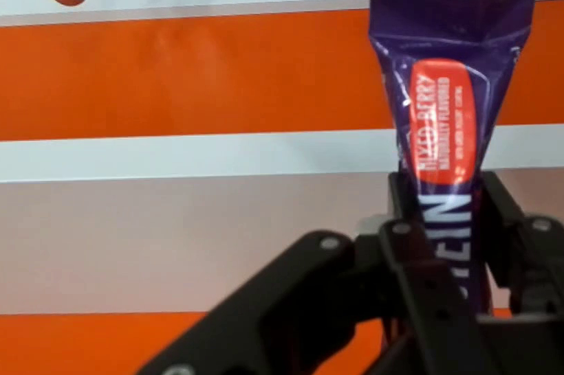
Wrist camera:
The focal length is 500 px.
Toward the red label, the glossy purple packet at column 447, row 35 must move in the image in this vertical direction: down.
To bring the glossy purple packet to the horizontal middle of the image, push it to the left.
